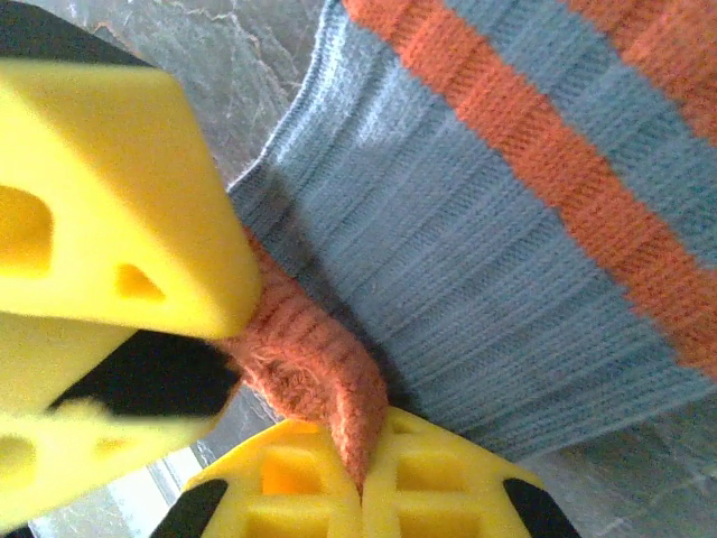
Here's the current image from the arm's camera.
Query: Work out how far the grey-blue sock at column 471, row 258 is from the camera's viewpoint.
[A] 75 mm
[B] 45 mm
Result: [A] 75 mm
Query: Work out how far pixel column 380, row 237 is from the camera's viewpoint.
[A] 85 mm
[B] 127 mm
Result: [A] 85 mm
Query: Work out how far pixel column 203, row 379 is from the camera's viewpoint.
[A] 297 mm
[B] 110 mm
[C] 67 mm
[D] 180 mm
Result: [C] 67 mm
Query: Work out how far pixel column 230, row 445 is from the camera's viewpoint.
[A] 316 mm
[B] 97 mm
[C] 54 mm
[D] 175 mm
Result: [D] 175 mm
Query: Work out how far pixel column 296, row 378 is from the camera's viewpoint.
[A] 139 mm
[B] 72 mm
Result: [B] 72 mm
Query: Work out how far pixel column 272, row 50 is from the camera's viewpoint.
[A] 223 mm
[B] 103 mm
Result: [B] 103 mm
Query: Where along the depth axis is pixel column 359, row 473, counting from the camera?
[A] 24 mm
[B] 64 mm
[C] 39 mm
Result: [B] 64 mm
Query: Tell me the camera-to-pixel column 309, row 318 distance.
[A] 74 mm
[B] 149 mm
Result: [A] 74 mm
